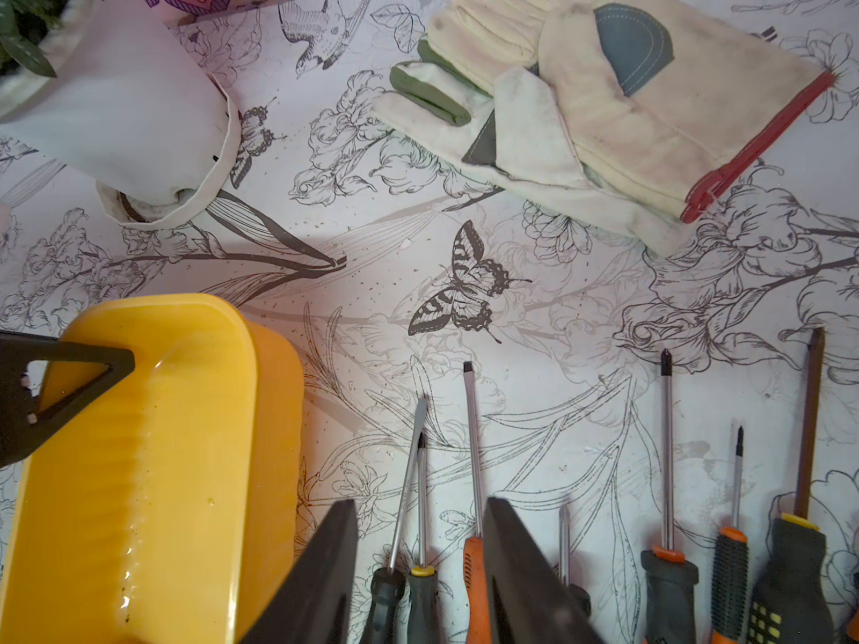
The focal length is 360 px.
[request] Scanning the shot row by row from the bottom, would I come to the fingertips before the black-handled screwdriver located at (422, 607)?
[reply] No.
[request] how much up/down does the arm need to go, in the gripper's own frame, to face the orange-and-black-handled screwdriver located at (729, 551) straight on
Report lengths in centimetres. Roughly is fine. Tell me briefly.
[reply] Shift 10cm down to line up.
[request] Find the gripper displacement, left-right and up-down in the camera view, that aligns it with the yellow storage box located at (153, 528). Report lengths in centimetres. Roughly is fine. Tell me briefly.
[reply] Jog 20cm left and 17cm down.
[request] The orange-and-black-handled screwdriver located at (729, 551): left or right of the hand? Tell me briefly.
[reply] Right, I think.
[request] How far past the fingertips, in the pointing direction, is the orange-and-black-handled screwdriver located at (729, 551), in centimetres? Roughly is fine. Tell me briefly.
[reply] The orange-and-black-handled screwdriver located at (729, 551): 5cm.
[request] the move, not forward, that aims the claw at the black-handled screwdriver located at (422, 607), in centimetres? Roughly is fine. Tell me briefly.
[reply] 0cm right and 15cm down should do it.
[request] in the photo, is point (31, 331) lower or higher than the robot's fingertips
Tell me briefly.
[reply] Point (31, 331) is higher in the photo.
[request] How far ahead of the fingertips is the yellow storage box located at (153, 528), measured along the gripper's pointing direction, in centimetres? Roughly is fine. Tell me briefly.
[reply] Roughly 11cm.
